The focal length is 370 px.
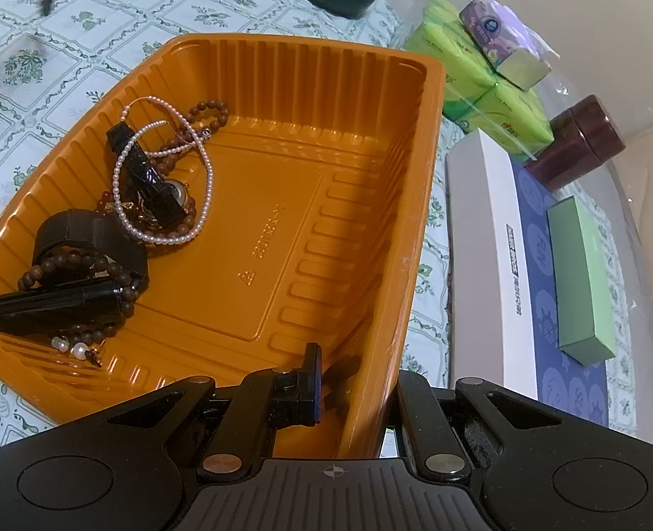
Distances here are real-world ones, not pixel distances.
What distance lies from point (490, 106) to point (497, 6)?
0.561ft

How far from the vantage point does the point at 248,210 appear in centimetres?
22.2

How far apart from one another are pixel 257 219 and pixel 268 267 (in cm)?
3.3

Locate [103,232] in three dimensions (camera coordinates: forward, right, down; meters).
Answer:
(0.165, -0.111, -0.016)

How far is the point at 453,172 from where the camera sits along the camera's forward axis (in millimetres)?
396

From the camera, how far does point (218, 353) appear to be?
0.161 m

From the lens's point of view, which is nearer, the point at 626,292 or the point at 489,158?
the point at 489,158

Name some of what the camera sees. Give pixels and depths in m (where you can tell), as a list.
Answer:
- pearl necklace (209, 177)
- small green box (583, 277): 0.333 m
- black band (79, 231)
- black watch (150, 176): 0.177 m
- blue-and-white box (527, 267): 0.337 m
- orange plastic tray (375, 195)

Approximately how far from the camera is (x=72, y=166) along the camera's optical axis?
6.97 inches

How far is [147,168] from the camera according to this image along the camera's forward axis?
174mm

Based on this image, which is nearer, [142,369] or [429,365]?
[142,369]

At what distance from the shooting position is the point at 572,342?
31.5cm

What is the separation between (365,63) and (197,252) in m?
0.147

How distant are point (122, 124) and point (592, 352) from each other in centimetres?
44.6

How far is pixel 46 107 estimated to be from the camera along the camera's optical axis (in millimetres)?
209

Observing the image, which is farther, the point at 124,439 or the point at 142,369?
the point at 142,369

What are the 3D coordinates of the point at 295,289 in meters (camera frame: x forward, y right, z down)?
(0.192, -0.016, 0.012)

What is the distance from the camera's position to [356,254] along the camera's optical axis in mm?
193
